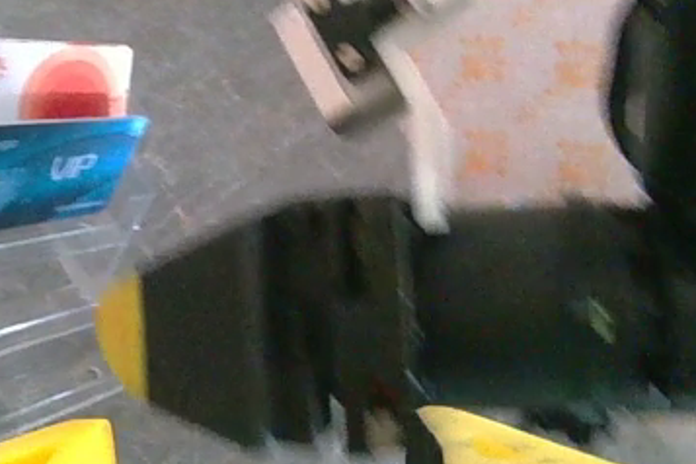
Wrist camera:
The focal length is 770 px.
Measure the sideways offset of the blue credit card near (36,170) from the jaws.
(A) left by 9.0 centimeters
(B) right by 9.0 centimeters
A
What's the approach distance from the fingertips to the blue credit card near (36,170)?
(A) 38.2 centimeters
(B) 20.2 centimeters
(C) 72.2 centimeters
B
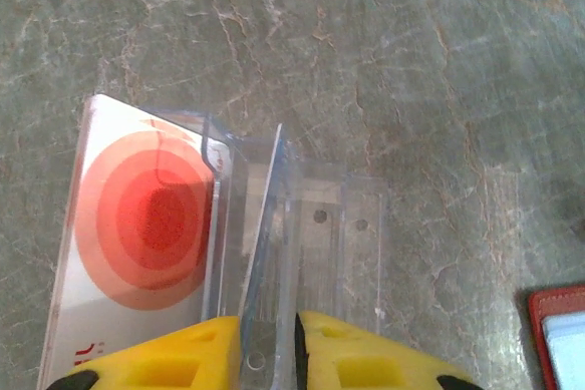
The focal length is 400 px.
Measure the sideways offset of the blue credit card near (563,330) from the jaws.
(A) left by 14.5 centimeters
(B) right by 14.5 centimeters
B
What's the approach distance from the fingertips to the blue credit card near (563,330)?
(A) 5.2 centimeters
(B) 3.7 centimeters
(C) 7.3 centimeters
C
